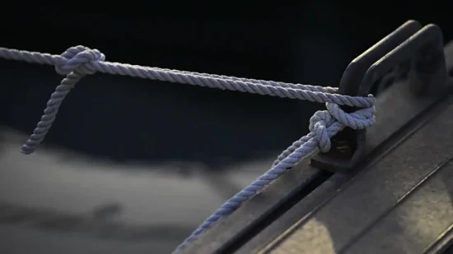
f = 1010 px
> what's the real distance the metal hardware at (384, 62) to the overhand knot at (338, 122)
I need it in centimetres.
~6.4 centimetres
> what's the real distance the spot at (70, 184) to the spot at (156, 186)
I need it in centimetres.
~9.3 centimetres
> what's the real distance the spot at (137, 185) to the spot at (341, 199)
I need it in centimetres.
~36.3 centimetres
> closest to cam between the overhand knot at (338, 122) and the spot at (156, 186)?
The overhand knot at (338, 122)
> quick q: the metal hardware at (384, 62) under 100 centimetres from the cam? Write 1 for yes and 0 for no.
1
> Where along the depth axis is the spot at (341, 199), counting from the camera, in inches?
~30.0 inches
